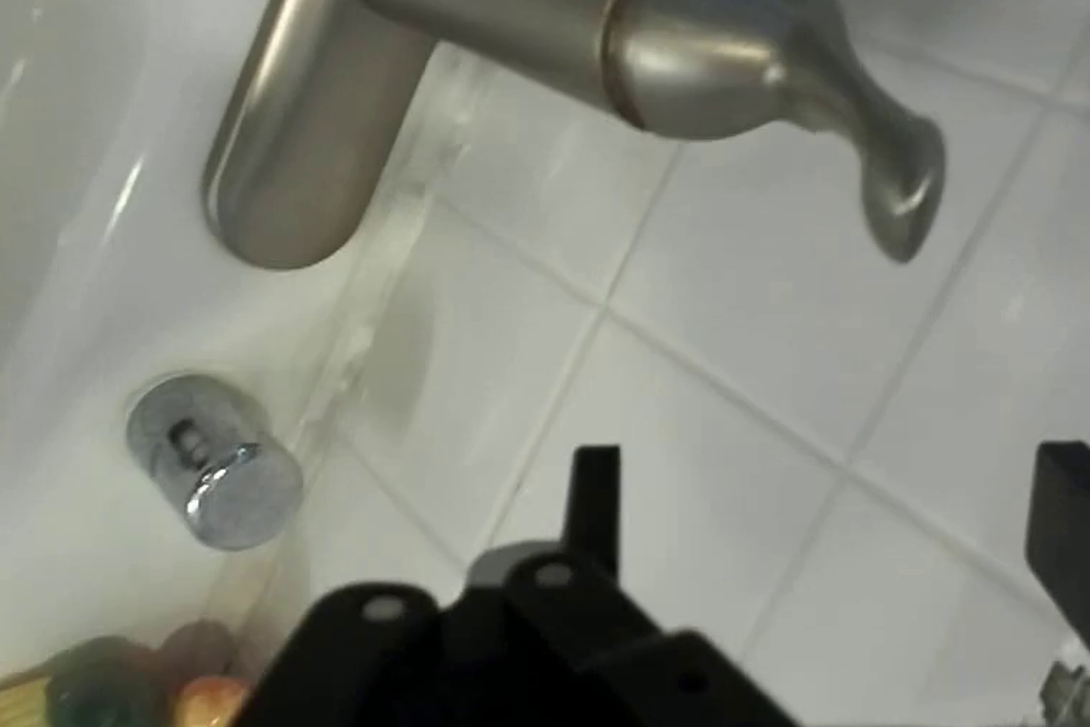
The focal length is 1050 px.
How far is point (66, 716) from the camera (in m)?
0.404
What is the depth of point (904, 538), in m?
0.282
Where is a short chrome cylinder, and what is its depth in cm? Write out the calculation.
Position in the image: (217, 461)
Edge pixels: (157, 382), (277, 536)
Size in pixels = √((277 - 157)² + (536 - 382)²) = 195 px
Real size ≈ 7.3 cm
Distance from the camera = focal length · real size / size in pixels = 1050 · 7.3 / 195 = 39.3 cm
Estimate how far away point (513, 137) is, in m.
0.405
